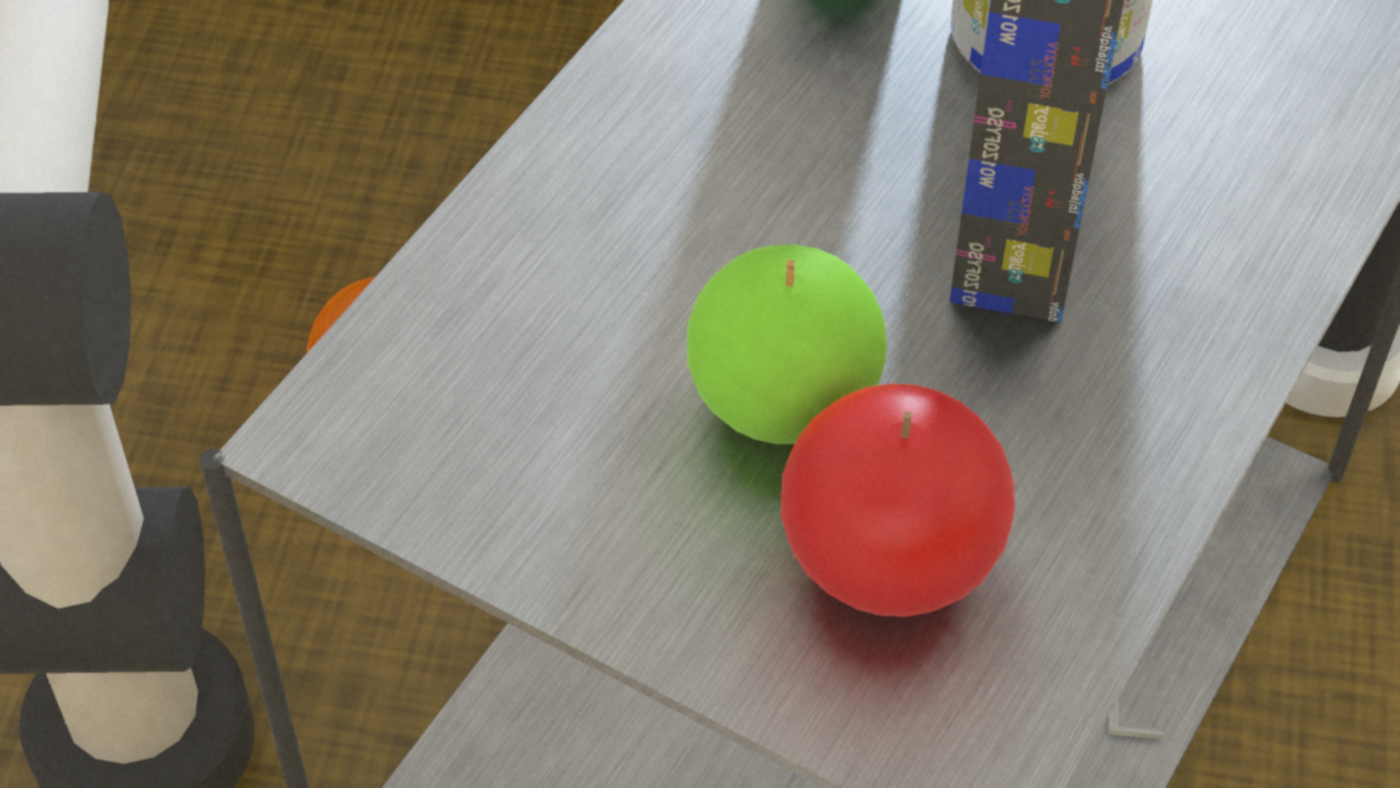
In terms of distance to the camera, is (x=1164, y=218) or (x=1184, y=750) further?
(x=1184, y=750)

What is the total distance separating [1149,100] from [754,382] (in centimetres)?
23.2

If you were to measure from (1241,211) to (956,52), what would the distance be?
127 mm

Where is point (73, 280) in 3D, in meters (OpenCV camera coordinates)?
(-0.208, -0.038, 0.795)

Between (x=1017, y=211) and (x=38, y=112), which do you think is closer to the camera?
(x=1017, y=211)

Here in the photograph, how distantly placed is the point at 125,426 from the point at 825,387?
1.743ft

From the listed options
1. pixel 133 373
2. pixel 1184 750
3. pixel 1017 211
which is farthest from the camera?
pixel 133 373

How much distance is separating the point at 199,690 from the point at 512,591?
0.334 m

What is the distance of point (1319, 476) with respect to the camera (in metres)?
1.158

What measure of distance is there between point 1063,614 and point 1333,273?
0.179 meters

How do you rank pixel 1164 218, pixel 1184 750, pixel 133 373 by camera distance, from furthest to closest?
pixel 133 373 → pixel 1184 750 → pixel 1164 218

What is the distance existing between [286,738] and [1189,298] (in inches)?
15.07

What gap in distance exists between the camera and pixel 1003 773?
2.370 feet

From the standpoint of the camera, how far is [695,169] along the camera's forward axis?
0.875 m

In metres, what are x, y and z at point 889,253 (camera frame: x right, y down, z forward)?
(0.067, -0.050, 0.850)

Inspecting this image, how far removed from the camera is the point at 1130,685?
1.086 metres

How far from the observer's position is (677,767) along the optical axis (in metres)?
1.058

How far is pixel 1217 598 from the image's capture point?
1.115 m

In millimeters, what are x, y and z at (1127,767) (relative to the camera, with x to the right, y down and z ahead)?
(189, 165, 1060)

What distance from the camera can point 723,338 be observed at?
2.495 feet

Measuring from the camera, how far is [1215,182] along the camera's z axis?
87.2 cm

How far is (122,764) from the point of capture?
102.5 cm
